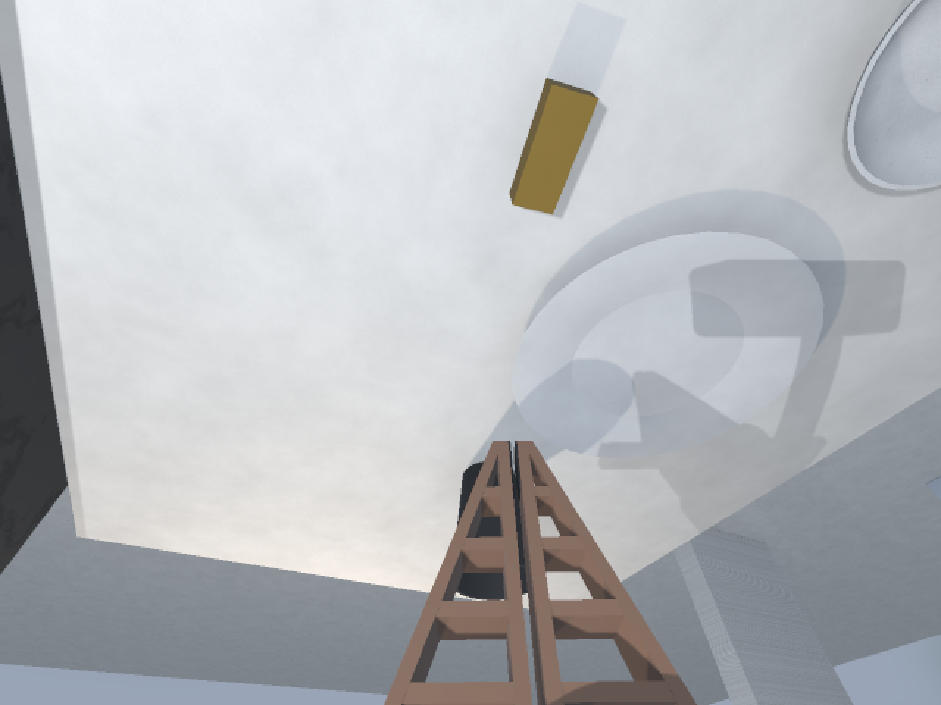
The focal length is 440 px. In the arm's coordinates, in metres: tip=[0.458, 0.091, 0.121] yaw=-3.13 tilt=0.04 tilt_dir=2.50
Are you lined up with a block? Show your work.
Block: pixel (552, 146)
Going straight down, the gripper lands at: (479, 185)
Offset right in the image: about 0.040 m
Offset up in the image: about 0.028 m
Image right, in the arm's axes = (cos(yaw), sin(yaw)) = (cos(-3.13), sin(-3.13)) = (-1.000, -0.012)
Image up, in the arm's axes = (-sin(yaw), cos(yaw)) = (0.012, -1.000)
Move = offset right * image right + offset up * image up = 0.040 * (-1.000, -0.012) + 0.028 * (0.012, -1.000) = (-0.040, -0.028) m
New position = tip + move = (0.458, 0.091) + (-0.040, -0.028) = (0.418, 0.063) m
Distance to move = sqrt((-0.040)^2 + (-0.028)^2) = 0.049 m
Lined up (within 0.02 m)? 0.049 >= 0.02, so no
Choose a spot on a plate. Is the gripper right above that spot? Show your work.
Plate: pixel (668, 344)
Going straight down, the gripper lands at: (479, 185)
Offset right in the image: about 0.158 m
Offset up in the image: about -0.135 m
Image right, in the arm's axes = (cos(yaw), sin(yaw)) = (cos(-3.13), sin(-3.13)) = (-1.000, -0.012)
Image up, in the arm's axes = (-sin(yaw), cos(yaw)) = (0.012, -1.000)
Move = offset right * image right + offset up * image up = 0.158 * (-1.000, -0.012) + (-0.135) * (0.012, -1.000) = (-0.160, 0.133) m
New position = tip + move = (0.458, 0.091) + (-0.160, 0.133) = (0.298, 0.224) m
Distance to move = sqrt((-0.160)^2 + 0.133^2) = 0.208 m
Lined up (within 0.02 m)? 0.208 >= 0.02, so no
